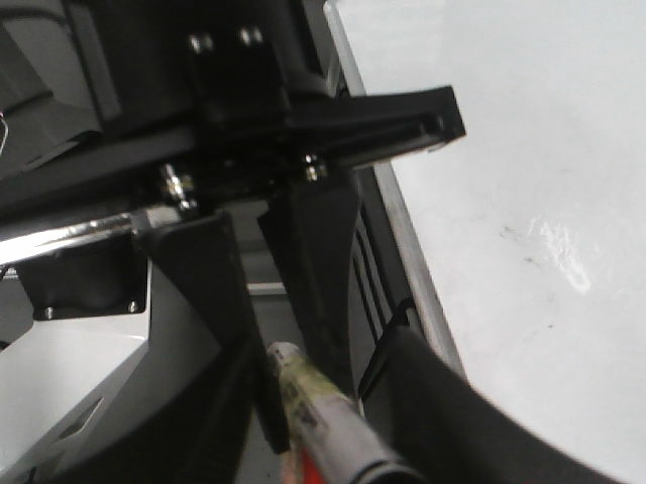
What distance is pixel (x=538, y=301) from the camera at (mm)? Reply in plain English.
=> Relative to the camera, pixel (x=538, y=301) sits at a depth of 344 mm.
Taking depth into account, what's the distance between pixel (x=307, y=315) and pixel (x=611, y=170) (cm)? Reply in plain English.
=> The straight-line distance between pixel (x=307, y=315) and pixel (x=611, y=170) is 29.2 cm.
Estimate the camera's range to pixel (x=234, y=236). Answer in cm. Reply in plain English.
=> The distance between the lens and pixel (x=234, y=236) is 13.3 cm.
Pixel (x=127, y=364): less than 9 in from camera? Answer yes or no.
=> No.
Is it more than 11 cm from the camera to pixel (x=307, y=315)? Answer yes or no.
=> Yes.
